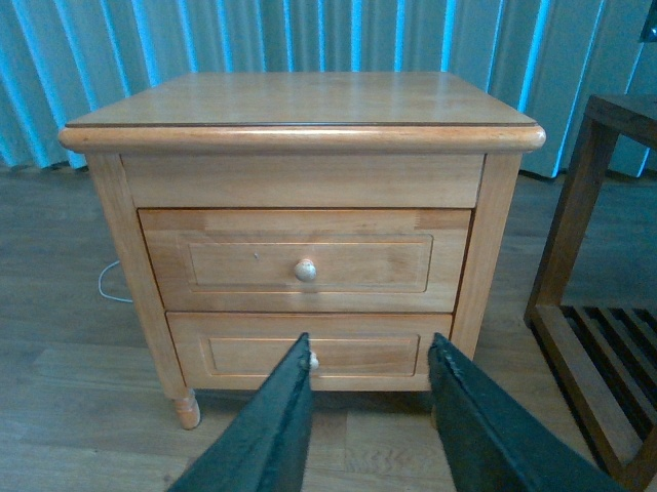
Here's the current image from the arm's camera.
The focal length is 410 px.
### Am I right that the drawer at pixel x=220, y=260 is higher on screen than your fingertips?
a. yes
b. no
a.

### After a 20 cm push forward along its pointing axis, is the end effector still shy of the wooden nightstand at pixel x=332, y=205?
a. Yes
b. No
a.

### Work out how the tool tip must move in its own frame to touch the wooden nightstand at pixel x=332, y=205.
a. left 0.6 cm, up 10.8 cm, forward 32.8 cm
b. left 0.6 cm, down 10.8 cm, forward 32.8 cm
b.

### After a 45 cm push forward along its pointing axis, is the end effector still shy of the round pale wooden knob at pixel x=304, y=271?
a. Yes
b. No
b.

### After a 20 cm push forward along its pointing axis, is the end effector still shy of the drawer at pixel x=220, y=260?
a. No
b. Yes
b.

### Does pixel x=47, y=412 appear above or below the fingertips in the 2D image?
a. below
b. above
a.

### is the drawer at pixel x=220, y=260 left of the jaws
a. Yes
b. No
a.

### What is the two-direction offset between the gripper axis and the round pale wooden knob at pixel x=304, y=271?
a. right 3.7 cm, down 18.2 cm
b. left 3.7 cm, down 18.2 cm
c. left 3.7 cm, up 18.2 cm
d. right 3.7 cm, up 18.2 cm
b.

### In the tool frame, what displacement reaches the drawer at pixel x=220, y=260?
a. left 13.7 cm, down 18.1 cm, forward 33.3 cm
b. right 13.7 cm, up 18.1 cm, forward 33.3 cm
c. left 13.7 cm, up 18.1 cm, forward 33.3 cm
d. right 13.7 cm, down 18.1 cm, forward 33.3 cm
a.

